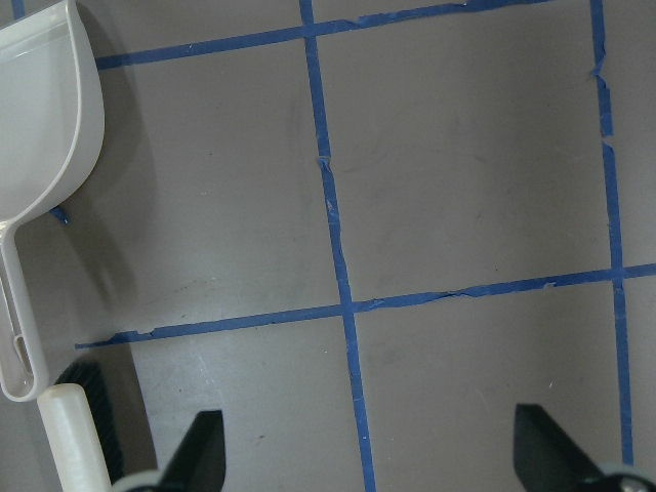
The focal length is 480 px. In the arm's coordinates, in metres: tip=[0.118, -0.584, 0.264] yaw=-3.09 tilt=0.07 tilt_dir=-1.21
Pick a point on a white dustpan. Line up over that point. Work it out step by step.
White dustpan: pixel (51, 96)
Going straight down, the gripper lands at: (351, 298)
Gap right in the picture ≈ -0.252 m
Gap up in the picture ≈ 0.181 m
Picture right, in the arm's axes = (cos(yaw), sin(yaw)) = (cos(-3.09), sin(-3.09)) = (-0.999, -0.052)
Picture up, in the arm's axes = (-sin(yaw), cos(yaw)) = (0.052, -0.999)
Move = gap right × picture right + gap up × picture up = -0.252 × (-0.999, -0.052) + 0.181 × (0.052, -0.999) = (0.261, -0.168) m
Target = tip + move = (0.118, -0.584) + (0.261, -0.168) = (0.379, -0.752) m
Distance to move = √(0.261² + (-0.168)²) = 0.310 m
Already lined up (within 0.02 m)? 0.310 ≥ 0.02, so no
